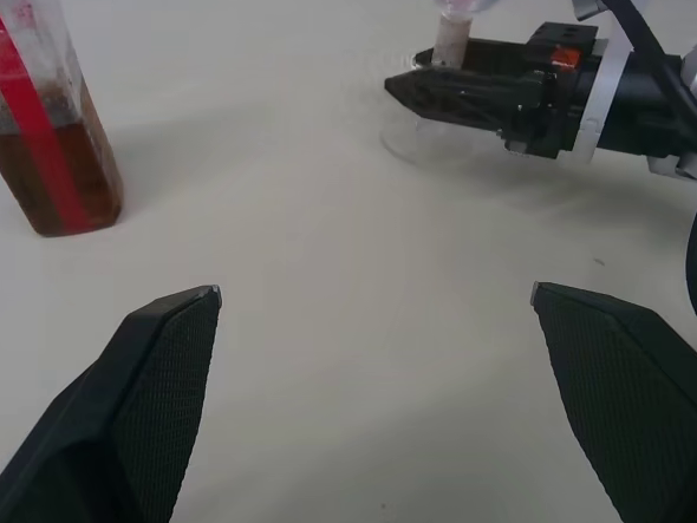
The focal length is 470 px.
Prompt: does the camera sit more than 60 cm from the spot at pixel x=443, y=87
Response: no

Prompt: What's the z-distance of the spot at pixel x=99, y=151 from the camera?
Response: 21.9 cm

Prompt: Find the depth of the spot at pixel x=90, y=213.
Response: 22.7 cm

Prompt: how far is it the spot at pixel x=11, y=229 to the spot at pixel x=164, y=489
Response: 22.1 cm

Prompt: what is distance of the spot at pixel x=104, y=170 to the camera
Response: 22.1 cm

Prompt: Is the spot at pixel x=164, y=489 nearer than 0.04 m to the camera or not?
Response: no

